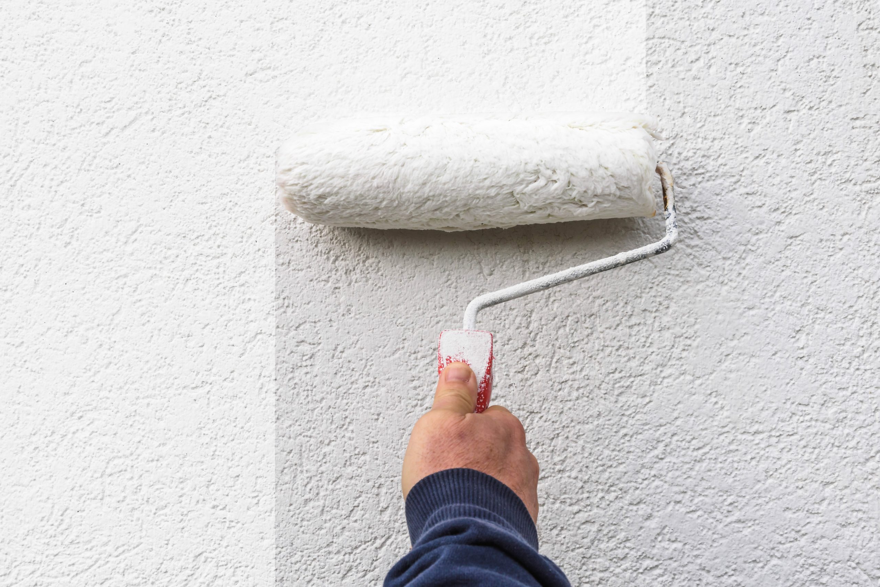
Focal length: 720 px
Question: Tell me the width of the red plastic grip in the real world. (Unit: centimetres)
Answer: Around 4.0 cm, I'd say.

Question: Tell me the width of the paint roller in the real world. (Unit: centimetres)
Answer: Around 26.8 cm, I'd say.

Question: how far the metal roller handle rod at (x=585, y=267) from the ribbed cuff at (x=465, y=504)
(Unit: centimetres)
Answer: Close to 19.0 cm.

